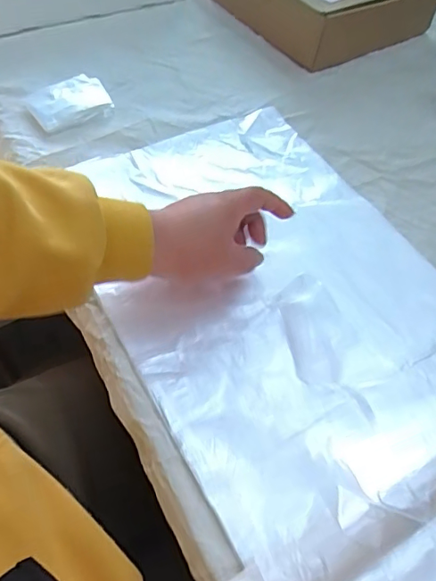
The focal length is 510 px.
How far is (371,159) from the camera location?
58.9 centimetres

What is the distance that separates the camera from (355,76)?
26.43 inches

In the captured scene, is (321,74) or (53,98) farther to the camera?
(321,74)

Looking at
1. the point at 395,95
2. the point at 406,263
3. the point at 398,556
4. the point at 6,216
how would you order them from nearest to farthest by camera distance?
1. the point at 6,216
2. the point at 398,556
3. the point at 406,263
4. the point at 395,95

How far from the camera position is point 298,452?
377 millimetres

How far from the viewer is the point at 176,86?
2.086 ft

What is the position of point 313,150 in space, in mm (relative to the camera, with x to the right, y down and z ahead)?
(111, -163, 582)

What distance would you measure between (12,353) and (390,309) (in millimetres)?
522

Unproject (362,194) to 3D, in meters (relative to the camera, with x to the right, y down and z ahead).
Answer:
(0.158, -0.106, 0.552)

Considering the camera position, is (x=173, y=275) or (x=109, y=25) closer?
(x=173, y=275)

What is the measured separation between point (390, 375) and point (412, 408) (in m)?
0.032

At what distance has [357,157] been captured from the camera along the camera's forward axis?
0.589 meters

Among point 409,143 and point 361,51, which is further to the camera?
point 361,51

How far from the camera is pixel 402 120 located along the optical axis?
0.626m

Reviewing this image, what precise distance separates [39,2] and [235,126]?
13.38 inches

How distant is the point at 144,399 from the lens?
398mm

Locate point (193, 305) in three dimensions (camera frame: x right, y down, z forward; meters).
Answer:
(-0.021, 0.013, 0.451)

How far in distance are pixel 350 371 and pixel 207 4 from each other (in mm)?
620

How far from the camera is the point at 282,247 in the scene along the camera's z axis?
1.605 feet

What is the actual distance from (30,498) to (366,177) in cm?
45.8

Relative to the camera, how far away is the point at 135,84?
629 mm

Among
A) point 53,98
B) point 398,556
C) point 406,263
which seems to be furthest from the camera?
point 53,98

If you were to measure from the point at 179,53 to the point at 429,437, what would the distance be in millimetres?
562
